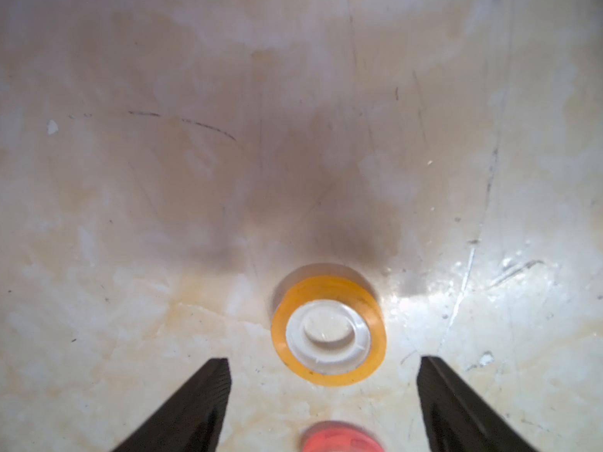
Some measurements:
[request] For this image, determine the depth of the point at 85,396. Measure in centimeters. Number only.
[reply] 18.2
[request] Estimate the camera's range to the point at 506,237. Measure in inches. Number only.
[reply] 3.9
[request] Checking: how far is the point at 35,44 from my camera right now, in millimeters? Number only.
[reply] 115
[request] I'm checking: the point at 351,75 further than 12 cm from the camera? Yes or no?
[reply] No
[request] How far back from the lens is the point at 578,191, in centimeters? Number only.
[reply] 8.8
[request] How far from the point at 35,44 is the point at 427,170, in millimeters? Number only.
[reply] 167
